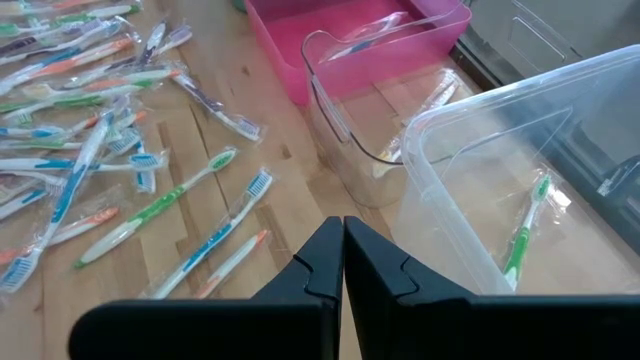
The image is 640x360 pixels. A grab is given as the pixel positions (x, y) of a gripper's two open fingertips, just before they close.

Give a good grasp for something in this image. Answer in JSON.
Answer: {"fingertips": [[309, 135], [345, 113]]}

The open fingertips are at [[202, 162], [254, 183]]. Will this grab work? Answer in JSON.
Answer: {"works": false, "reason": "finger_hits_object"}

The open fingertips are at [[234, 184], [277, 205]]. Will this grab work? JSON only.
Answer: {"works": true}

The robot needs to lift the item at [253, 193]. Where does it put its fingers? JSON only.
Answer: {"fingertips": [[245, 179], [275, 196]]}

